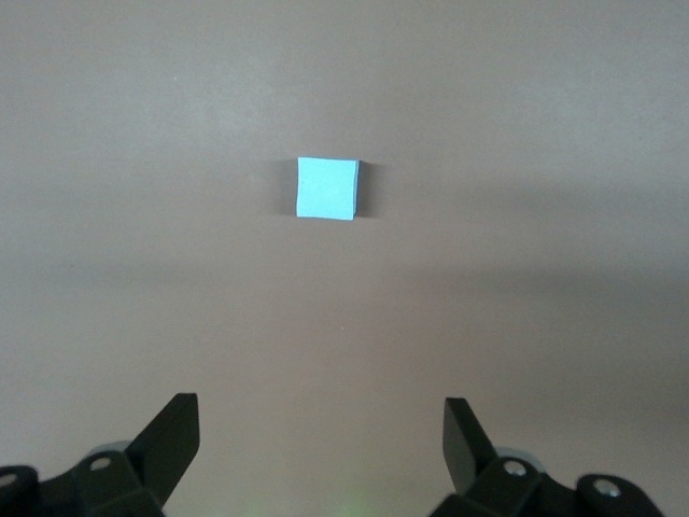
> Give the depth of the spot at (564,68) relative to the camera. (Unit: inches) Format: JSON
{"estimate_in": 17.1}
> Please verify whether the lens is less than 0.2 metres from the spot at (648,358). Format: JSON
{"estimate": false}
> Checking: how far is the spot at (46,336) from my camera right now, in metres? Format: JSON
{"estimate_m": 0.558}
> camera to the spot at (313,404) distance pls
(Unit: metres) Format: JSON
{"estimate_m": 0.558}
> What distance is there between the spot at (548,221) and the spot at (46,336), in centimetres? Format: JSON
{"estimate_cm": 65.8}
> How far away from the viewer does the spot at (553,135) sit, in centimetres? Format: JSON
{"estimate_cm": 45.2}
